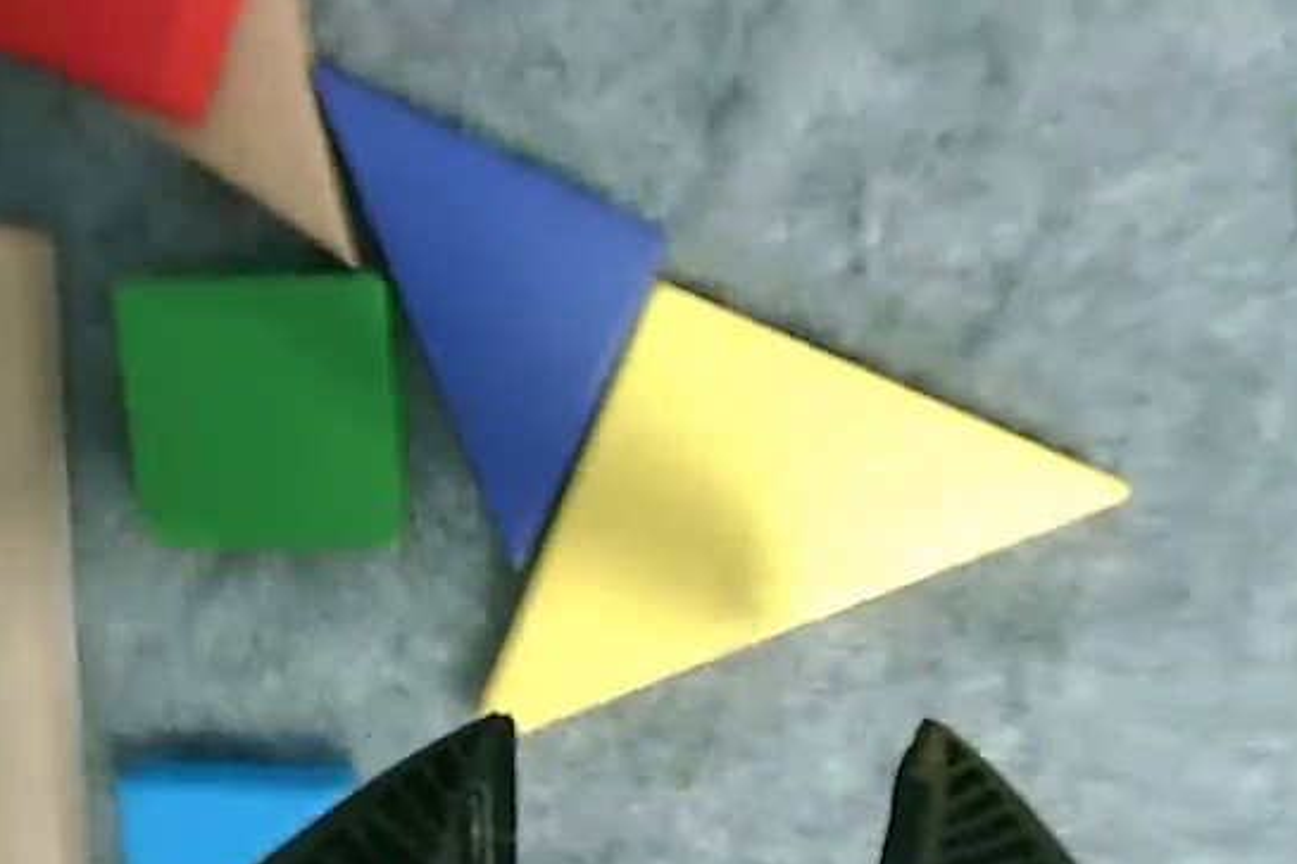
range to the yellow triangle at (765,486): 5.8 in
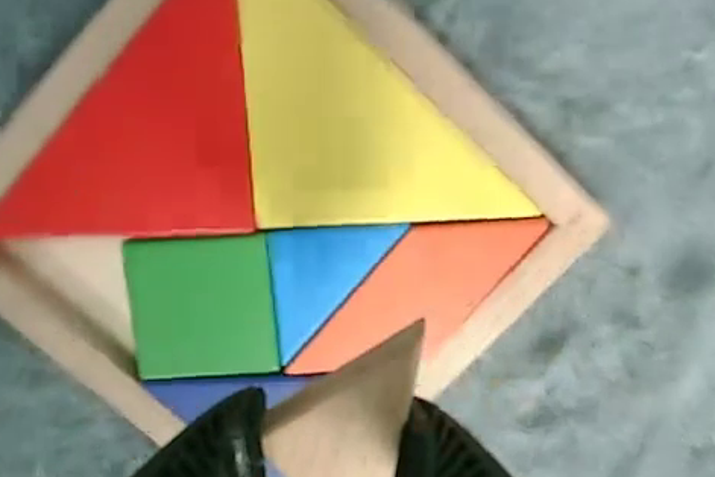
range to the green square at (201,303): 6.7 in
